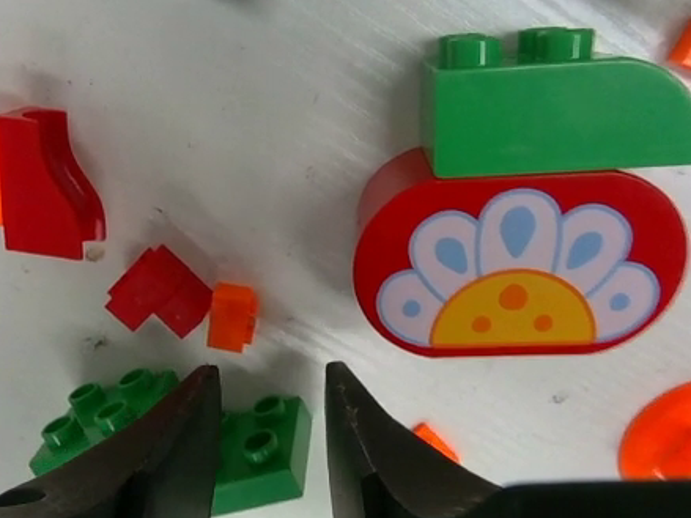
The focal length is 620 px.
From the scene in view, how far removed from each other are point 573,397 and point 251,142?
0.355 ft

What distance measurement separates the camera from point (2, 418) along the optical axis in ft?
0.585

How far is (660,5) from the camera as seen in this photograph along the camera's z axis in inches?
5.36

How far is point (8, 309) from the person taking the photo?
0.165m

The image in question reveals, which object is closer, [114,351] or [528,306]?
[528,306]

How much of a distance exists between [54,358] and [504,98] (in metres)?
0.137

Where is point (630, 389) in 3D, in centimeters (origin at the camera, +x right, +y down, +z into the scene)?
(7.5, 3.5, 16.9)

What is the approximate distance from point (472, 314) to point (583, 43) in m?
0.053

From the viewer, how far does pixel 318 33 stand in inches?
5.47

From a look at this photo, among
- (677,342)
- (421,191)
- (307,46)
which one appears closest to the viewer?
(421,191)

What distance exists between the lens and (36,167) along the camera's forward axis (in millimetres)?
137

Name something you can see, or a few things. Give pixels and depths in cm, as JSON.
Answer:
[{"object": "tiny orange brick", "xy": [233, 315], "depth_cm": 15.6}, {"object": "small green brick", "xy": [268, 451], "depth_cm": 14.8}, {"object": "green curved brick", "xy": [559, 107], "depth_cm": 11.3}, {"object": "green plate", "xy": [99, 410], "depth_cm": 15.2}]

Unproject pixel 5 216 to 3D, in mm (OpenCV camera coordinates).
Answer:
(-80, -10, 141)

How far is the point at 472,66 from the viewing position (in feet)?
0.370

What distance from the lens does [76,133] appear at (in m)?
0.147

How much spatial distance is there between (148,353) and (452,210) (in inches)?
3.78

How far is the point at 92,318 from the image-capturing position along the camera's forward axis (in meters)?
0.165

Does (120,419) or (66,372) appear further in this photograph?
(66,372)
